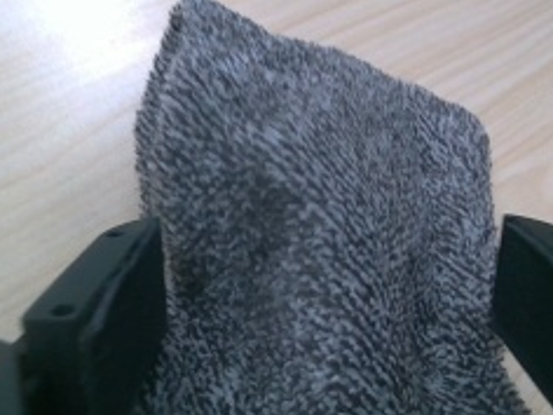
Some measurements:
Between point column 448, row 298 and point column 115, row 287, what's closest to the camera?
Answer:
point column 115, row 287
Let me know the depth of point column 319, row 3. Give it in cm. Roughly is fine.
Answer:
23
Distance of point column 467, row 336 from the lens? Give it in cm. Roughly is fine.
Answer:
10
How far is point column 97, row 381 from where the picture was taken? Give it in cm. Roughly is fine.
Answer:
7
